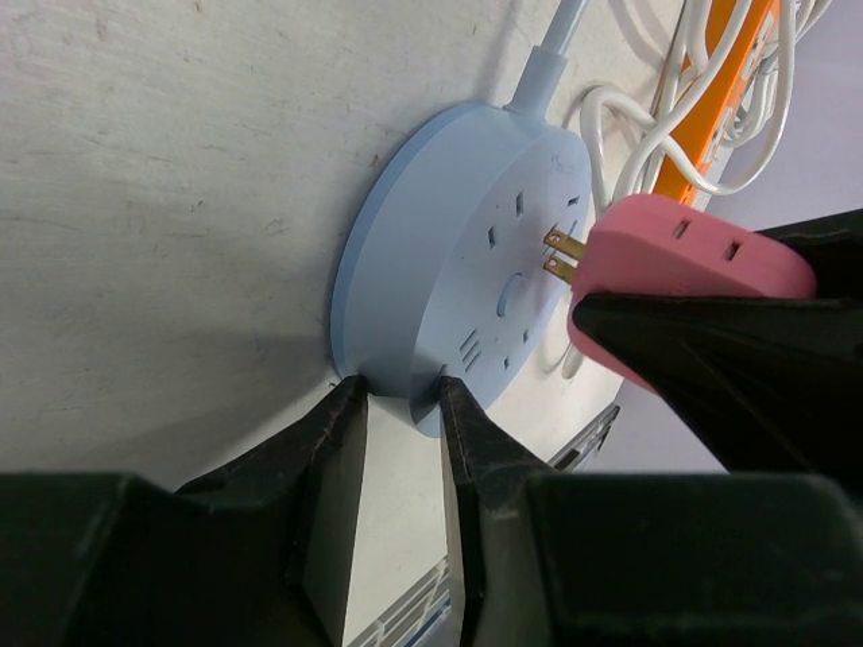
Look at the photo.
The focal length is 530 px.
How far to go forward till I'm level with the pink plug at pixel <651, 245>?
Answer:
0.017 m from the fingertips.
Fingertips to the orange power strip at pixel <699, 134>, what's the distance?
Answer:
roughly 0.265 m
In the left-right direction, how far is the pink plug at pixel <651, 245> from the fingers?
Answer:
From here, 0.062 m to the right.
